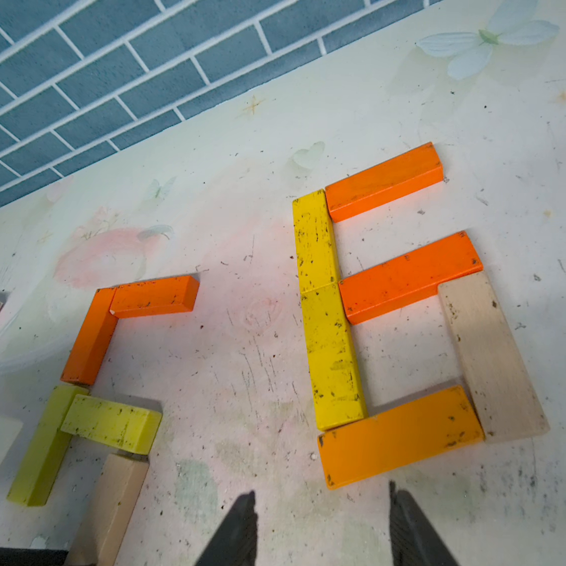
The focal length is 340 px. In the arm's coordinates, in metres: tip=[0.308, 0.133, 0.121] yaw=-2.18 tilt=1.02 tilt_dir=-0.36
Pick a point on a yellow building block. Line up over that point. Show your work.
Yellow building block: pixel (334, 371)
Spot straight below the gripper: (391, 510)
Error right in the image ≈ -0.025 m
Error up in the image ≈ 0.071 m
Image right, in the arm's axes = (cos(yaw), sin(yaw)) = (cos(-2.18), sin(-2.18)) = (-0.572, -0.820)
Image up, in the arm's axes = (-sin(yaw), cos(yaw)) = (0.820, -0.572)
Move = error right × image right + error up × image up = -0.025 × (-0.572, -0.820) + 0.071 × (0.820, -0.572) = (0.073, -0.020) m
Target = tip + move = (0.308, 0.133) + (0.073, -0.020) = (0.381, 0.113) m
Length of the move = √(0.073² + (-0.020)²) = 0.076 m
Lined up before moving (within 0.02 m)? 0.076 ≥ 0.02, so no
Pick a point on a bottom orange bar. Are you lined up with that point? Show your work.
Bottom orange bar: pixel (431, 425)
Spot straight below the gripper: (391, 510)
Error right in the image ≈ 0.029 m
Error up in the image ≈ 0.037 m
Image right, in the arm's axes = (cos(yaw), sin(yaw)) = (cos(-2.18), sin(-2.18)) = (-0.572, -0.820)
Image up, in the arm's axes = (-sin(yaw), cos(yaw)) = (0.820, -0.572)
Move = error right × image right + error up × image up = 0.029 × (-0.572, -0.820) + 0.037 × (0.820, -0.572) = (0.014, -0.045) m
Target = tip + move = (0.308, 0.133) + (0.014, -0.045) = (0.322, 0.088) m
Length of the move = √(0.014² + (-0.045)²) = 0.047 m
Lined up (within 0.02 m)? 0.047 ≥ 0.02, so no
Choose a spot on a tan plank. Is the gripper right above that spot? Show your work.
Tan plank: pixel (512, 417)
Spot straight below the gripper: (391, 510)
Error right in the image ≈ 0.067 m
Error up in the image ≈ 0.038 m
Image right, in the arm's axes = (cos(yaw), sin(yaw)) = (cos(-2.18), sin(-2.18)) = (-0.572, -0.820)
Image up, in the arm's axes = (-sin(yaw), cos(yaw)) = (0.820, -0.572)
Move = error right × image right + error up × image up = 0.067 × (-0.572, -0.820) + 0.038 × (0.820, -0.572) = (-0.007, -0.077) m
Target = tip + move = (0.308, 0.133) + (-0.007, -0.077) = (0.301, 0.056) m
Length of the move = √((-0.007)² + (-0.077)²) = 0.077 m
Lined up (within 0.02 m)? 0.077 ≥ 0.02, so no
